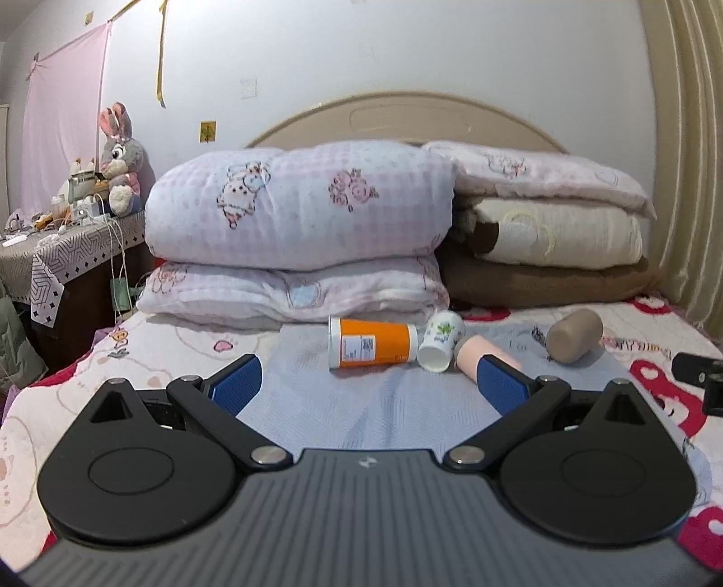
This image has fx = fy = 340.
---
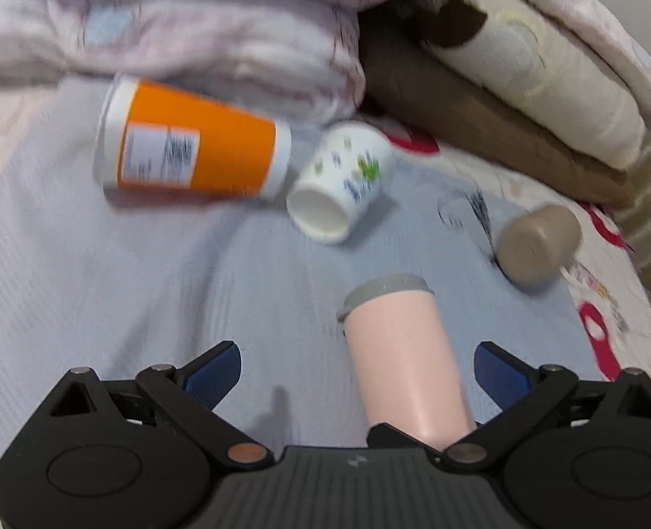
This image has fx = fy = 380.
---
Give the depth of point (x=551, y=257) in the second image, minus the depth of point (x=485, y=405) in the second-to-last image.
-10.8 cm
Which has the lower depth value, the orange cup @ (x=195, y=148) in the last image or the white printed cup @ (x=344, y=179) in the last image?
the orange cup
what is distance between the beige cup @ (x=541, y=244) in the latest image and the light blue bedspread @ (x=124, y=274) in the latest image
36.1 cm
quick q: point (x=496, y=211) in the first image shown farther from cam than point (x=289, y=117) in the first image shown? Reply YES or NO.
NO
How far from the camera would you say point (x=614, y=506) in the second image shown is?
3.6 cm
